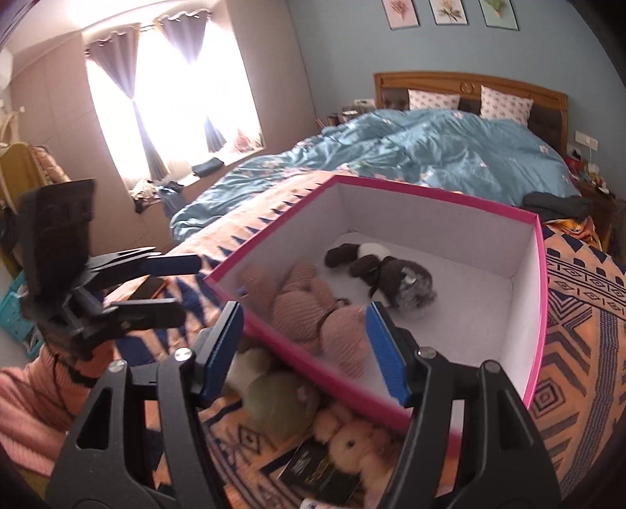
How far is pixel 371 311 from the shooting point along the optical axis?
0.105 meters

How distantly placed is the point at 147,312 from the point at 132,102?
2.405 metres

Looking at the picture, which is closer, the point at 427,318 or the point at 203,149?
the point at 427,318

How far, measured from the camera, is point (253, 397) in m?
0.169

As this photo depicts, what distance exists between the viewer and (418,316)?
0.781ft

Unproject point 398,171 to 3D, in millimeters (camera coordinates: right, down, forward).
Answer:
(330, -257, 764)

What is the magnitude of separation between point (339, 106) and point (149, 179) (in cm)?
215.0

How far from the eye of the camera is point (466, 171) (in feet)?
2.267

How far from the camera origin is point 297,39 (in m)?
2.095

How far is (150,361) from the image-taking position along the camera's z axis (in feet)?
0.881

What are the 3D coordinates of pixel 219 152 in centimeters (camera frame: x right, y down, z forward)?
(-89.4, -99.2, 232.5)

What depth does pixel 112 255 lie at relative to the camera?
0.598ft

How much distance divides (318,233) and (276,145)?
2404mm

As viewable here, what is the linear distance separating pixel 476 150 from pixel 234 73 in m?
2.329

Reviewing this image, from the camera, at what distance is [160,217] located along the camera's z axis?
1.868 m

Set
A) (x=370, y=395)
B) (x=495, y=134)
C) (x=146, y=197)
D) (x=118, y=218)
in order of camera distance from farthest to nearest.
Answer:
1. (x=146, y=197)
2. (x=118, y=218)
3. (x=495, y=134)
4. (x=370, y=395)

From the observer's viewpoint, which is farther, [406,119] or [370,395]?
[406,119]

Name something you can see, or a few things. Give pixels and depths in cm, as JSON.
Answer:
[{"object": "tan fluffy plush", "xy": [352, 439], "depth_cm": 13.2}, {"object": "blue duvet", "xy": [411, 145], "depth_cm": 90.3}, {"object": "pink knitted plush", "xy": [313, 309], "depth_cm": 23.6}]
